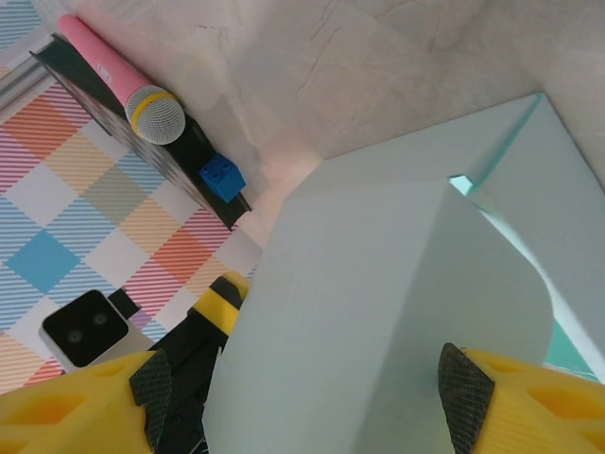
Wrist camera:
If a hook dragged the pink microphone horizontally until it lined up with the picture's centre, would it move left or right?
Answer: right
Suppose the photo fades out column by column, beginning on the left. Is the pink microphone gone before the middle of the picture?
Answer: yes
